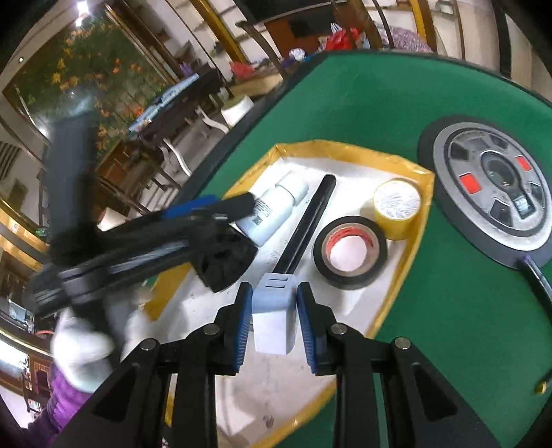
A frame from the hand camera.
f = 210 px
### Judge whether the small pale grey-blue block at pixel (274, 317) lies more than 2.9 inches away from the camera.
yes

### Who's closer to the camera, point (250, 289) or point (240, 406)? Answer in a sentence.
Point (250, 289) is closest.

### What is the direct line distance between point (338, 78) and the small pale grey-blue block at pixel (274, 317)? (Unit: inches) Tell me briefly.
17.9 inches or so.

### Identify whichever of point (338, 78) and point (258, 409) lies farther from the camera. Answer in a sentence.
Point (338, 78) is deeper.

